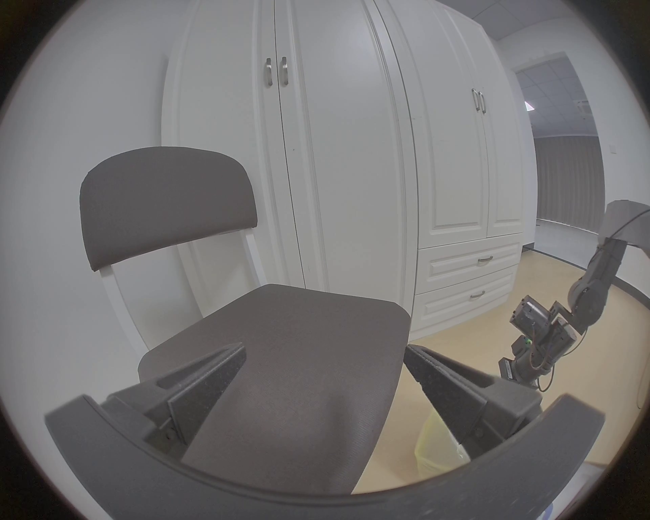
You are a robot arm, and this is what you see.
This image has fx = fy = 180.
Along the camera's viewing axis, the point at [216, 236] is 0.474 m out.
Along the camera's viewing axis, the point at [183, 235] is 0.283 m out.
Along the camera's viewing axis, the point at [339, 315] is 0.294 m out.
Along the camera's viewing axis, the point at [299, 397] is 0.155 m out.
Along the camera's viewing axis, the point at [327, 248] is 0.532 m out.
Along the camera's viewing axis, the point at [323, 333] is 0.253 m out.
